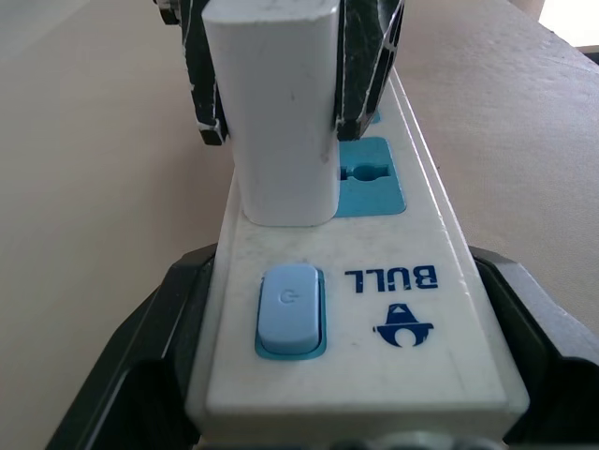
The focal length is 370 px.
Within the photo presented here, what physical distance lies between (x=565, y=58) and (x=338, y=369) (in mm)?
242

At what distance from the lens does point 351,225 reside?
0.09 metres

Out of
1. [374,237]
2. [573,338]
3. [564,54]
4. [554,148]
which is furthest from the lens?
[564,54]

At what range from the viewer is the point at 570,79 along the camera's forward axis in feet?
0.64

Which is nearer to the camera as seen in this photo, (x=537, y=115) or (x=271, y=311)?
(x=271, y=311)

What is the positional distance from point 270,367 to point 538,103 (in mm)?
193

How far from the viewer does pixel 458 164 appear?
157mm

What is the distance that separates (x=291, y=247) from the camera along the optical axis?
3.33 inches

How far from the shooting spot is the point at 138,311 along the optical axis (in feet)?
0.23

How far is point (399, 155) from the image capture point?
0.11 meters

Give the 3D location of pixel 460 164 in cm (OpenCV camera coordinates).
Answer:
(6.9, -2.6, 15.7)

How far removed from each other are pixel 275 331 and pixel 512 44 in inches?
10.00

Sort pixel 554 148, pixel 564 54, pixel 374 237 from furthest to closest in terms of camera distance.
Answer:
pixel 564 54
pixel 554 148
pixel 374 237

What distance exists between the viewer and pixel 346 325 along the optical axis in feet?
0.23

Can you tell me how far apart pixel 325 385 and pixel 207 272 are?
0.04 metres

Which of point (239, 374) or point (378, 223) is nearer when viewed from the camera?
point (239, 374)

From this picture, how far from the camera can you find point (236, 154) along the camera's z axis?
0.08m

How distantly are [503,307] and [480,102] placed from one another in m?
0.15

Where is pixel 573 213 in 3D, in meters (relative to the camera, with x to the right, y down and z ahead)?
(0.099, -0.005, 0.132)

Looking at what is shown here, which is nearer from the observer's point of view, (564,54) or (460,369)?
(460,369)

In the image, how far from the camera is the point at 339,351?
6.7 centimetres

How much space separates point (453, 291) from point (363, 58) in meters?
0.05

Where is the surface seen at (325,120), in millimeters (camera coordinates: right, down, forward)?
(5, -21, 73)
